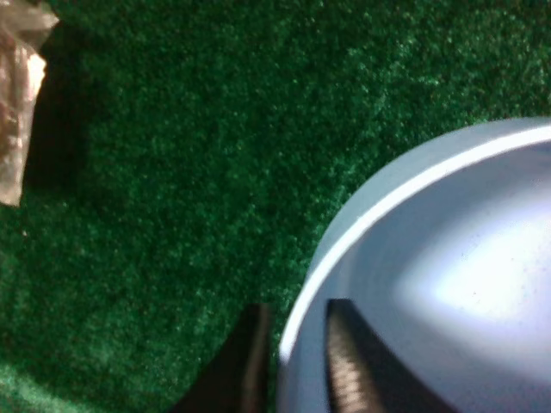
Input: Quick one: lateral offset from the jaws to the bowl at pixel (448,259) (cm)? A rough figure will do.
Output: Right by 4 centimetres.
Input: Compute the depth of the bowl at pixel (448,259) in camera coordinates. Answer in cm. A rough figure will do.
Output: ~14 centimetres.
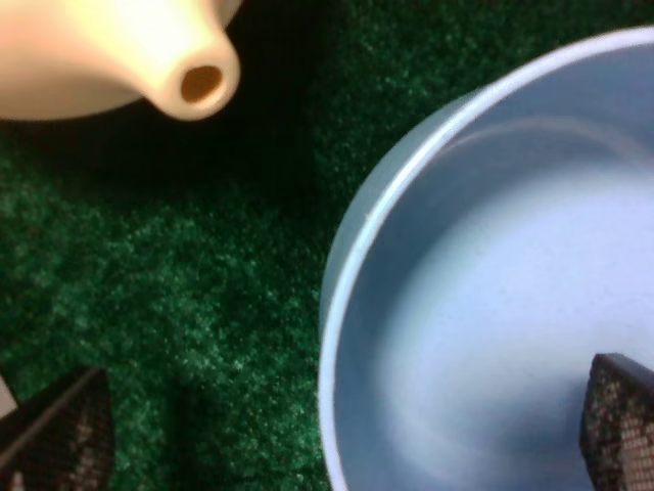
Input: Quick one: lateral offset from the jaws to the bowl at pixel (491,308) (cm)? A rough figure will do.
Output: Right by 4 centimetres.
Input: Compute the depth of the bowl at pixel (491,308) in camera coordinates. Answer in cm. A rough figure will do.
Output: ~15 centimetres.
